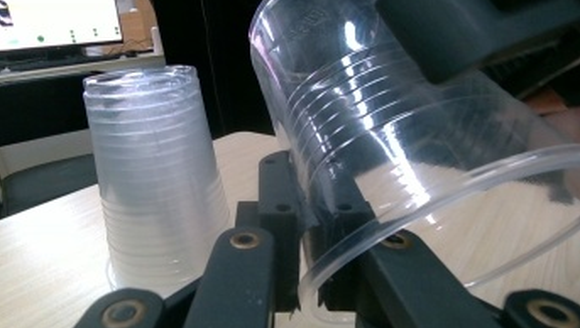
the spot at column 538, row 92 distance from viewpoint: 162 millimetres.
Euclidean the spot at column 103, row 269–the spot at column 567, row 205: 344 millimetres.
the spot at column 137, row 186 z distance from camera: 151 millimetres.
